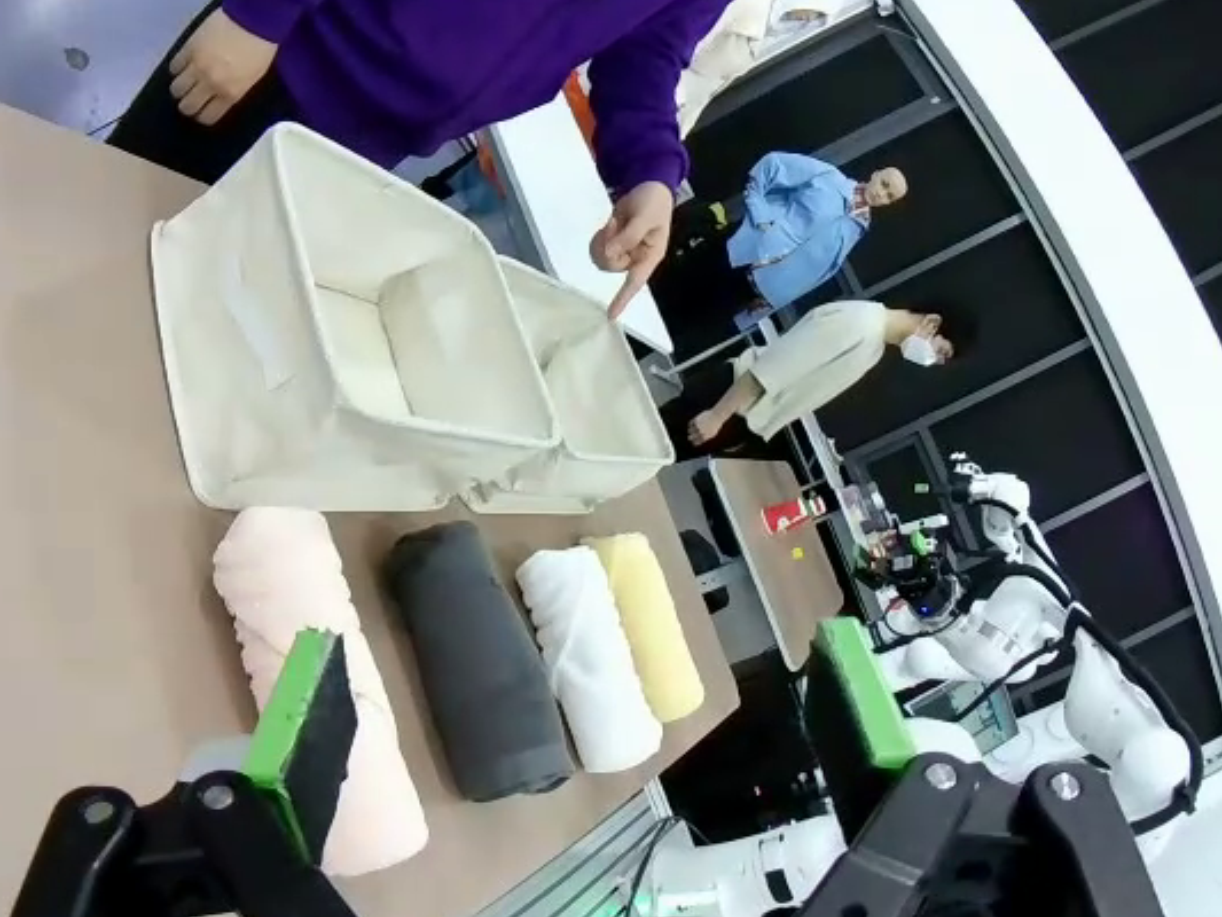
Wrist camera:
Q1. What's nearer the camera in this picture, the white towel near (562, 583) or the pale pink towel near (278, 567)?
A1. The pale pink towel

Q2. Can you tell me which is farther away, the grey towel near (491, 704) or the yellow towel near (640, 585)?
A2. The yellow towel

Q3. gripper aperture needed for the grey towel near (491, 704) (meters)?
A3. 0.086 meters

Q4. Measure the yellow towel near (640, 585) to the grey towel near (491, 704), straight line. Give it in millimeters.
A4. 374 millimeters

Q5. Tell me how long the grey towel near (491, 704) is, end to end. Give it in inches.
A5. 7.9 inches

